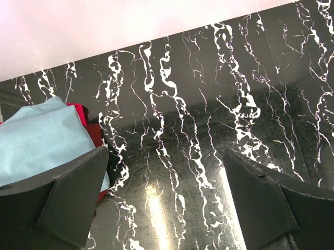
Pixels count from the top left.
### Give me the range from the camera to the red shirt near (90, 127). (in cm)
Around 40.9 centimetres.

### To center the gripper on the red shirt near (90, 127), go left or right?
Left, I think.

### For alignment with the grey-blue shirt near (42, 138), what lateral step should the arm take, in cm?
Maybe 21.0 centimetres left.

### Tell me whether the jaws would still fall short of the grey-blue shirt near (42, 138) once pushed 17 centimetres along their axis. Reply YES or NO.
NO

